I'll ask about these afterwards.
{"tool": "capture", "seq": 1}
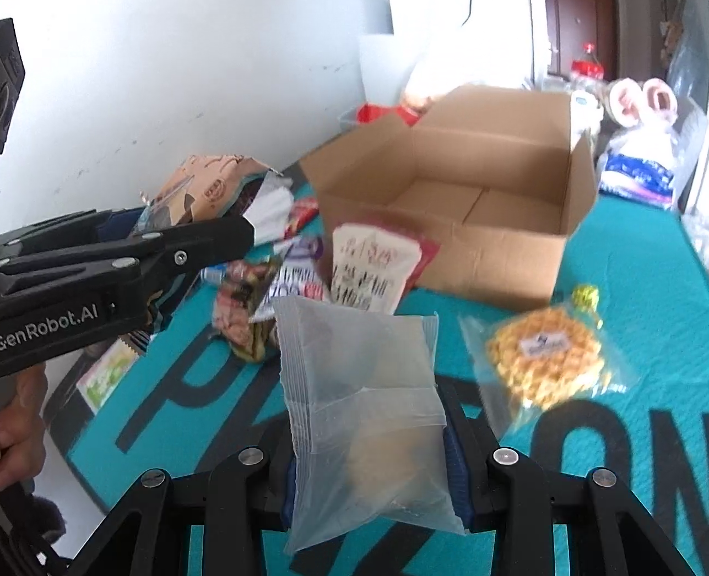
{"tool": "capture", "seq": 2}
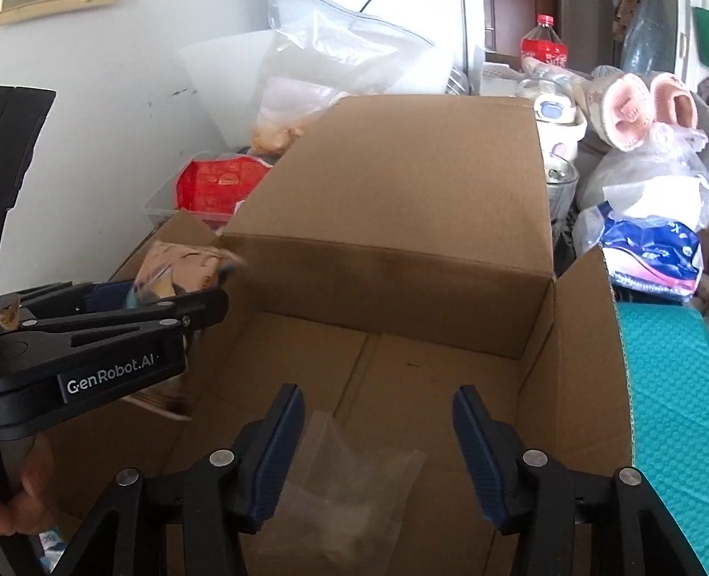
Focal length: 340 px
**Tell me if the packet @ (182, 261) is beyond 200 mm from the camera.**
No

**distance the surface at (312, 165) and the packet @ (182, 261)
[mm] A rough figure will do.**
153

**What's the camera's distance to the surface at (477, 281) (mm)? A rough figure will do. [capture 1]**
281

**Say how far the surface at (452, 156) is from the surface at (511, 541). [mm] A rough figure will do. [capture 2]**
264

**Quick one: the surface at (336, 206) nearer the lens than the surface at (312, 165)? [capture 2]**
Yes

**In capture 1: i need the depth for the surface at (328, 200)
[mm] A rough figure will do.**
315

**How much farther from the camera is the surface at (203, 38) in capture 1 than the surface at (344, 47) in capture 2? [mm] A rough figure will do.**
137

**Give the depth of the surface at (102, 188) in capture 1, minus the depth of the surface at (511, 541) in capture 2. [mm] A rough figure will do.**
243

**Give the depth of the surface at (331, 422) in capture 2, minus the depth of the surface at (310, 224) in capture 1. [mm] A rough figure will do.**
-251

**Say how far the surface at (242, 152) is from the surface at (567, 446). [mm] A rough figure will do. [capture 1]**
673

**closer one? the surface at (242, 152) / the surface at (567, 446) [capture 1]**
surface at (567, 446)

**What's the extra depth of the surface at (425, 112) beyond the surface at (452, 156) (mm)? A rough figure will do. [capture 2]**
59

